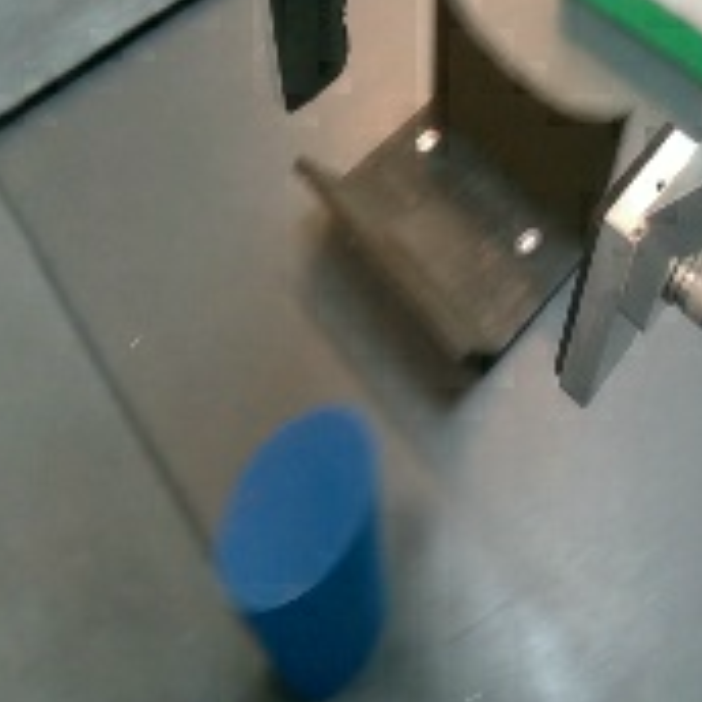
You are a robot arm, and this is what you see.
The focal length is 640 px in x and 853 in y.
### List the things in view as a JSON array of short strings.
["blue cylinder with an oval top", "dark bracket with two shiny fasteners", "gripper jaws", "grey surface", "green edge of an object"]

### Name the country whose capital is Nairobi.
Nairobi is the capital of Kenya.

### What's the range from the camera to the spot at pixel [267, 402]? No need to be exact. Tell me briefly.
Somewhere near 31 cm.

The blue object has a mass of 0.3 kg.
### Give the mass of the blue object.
0.3 kg

### In terms of distance to the camera, which is greater: the spot at pixel [385, 528] or the dark fixture at [487, 197]? Answer in a sentence.
The dark fixture at [487, 197] is the farther one.

### Give the 3D distance separating the dark fixture at [487, 197] and the spot at pixel [402, 161]. No need to be exact. Tell me briefly.
Around 5 cm.

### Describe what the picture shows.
A wrist camera looks past a gripper's jaws at a blue cylinder-like object and a dark angled bracket over a grey surface.

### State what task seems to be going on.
The robot seems to be getting ready to grasp or handle an object on the surface.

### depth from camera for the spot at pixel [271, 397]
No need to be exact. Tell me briefly.
Roughly 32 cm.

